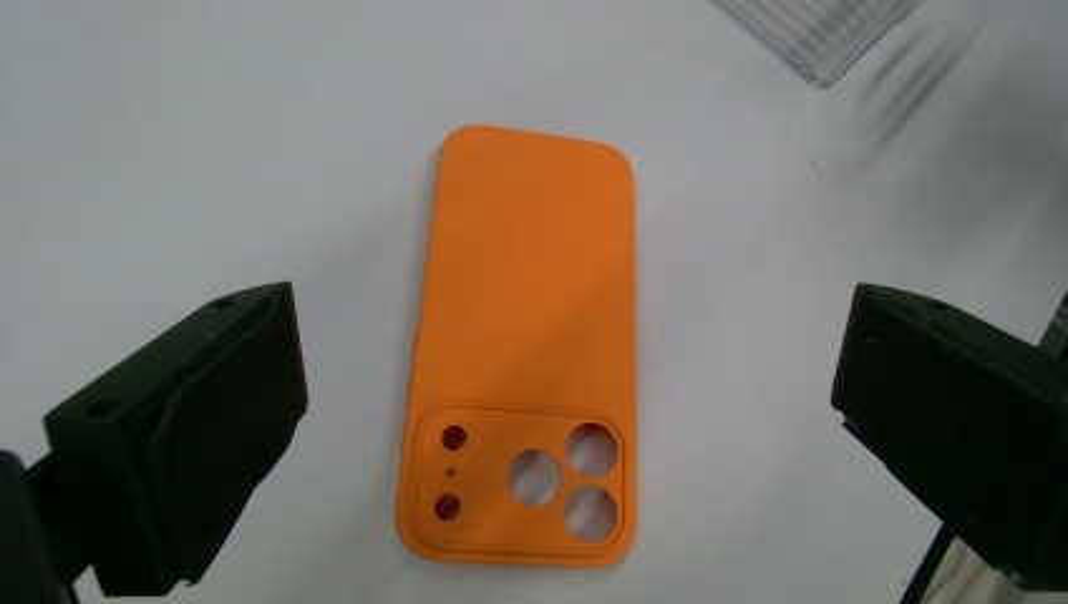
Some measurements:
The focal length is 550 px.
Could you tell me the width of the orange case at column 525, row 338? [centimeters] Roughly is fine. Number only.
7
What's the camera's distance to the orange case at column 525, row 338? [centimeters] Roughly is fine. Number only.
19
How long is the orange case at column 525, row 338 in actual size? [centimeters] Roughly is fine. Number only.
15
